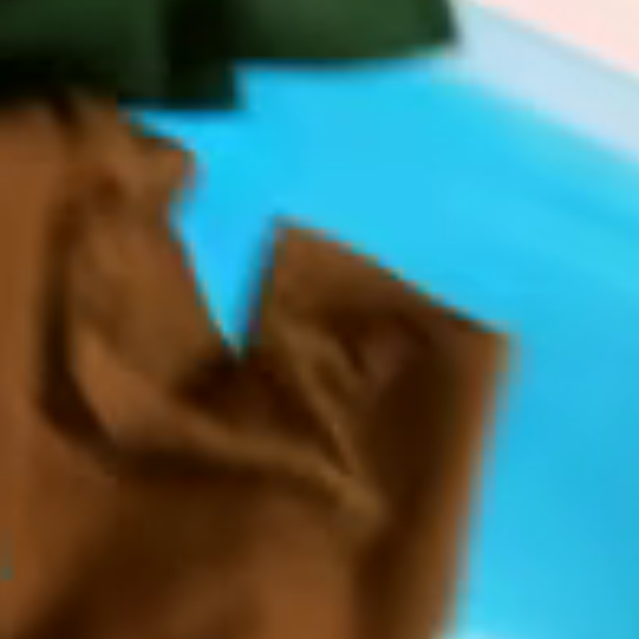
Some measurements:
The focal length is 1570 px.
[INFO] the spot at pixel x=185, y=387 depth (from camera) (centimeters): 46
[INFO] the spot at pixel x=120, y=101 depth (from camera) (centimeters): 48
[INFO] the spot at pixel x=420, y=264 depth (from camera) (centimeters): 52
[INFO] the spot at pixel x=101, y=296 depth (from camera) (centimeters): 44
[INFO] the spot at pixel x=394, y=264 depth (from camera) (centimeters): 51
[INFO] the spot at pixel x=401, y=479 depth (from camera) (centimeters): 48
